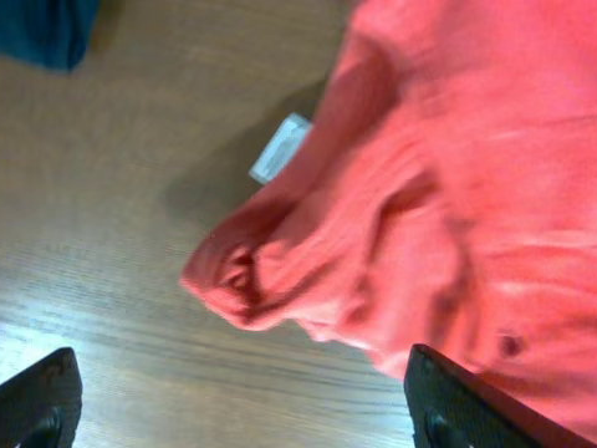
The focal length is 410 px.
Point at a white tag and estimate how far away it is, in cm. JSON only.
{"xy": [280, 147], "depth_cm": 19.7}
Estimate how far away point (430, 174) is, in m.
0.176
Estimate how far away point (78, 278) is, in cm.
22.9
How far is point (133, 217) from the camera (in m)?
0.216
